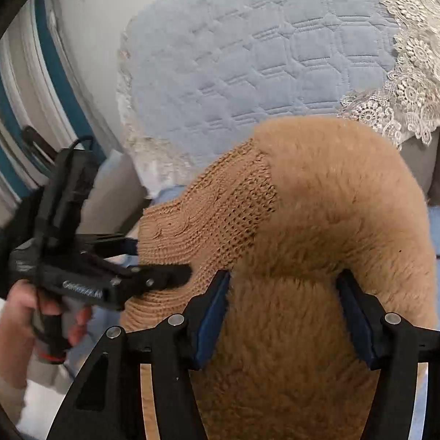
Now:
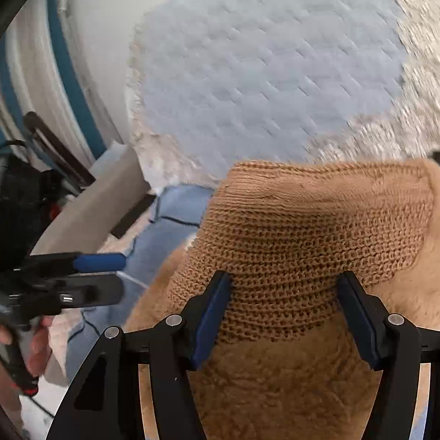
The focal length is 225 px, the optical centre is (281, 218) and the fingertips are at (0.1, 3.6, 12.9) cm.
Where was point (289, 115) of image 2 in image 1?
[278, 101]
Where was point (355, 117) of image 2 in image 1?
[348, 95]
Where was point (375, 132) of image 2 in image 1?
[372, 109]
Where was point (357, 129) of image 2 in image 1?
[351, 108]
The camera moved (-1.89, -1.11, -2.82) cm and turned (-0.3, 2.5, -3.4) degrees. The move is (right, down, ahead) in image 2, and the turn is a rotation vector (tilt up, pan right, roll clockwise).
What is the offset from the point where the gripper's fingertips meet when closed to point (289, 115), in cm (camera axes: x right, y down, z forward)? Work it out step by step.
Match in image 1: (278, 101)
Lens distortion: too large to triangulate
Depth ≈ 30.6 cm
Right of the camera ≈ 1.2 cm
Down from the camera ≈ -15.1 cm
Offset = (right, down, depth) − fingertips = (1.2, -15.1, 30.6) − (0.1, 3.6, 12.9) = (1.1, -18.7, 17.7) cm
Between the fingers? no
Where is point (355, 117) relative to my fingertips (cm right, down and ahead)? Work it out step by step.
Match in image 1: (348, 95)
Lens distortion: too large to triangulate
Depth ≈ 27.2 cm
Right of the camera ≈ 10.1 cm
Down from the camera ≈ -13.8 cm
Offset = (right, down, depth) − fingertips = (10.1, -13.8, 27.2) − (0.1, 3.6, 12.9) = (10.0, -17.4, 14.3) cm
Between the fingers? no
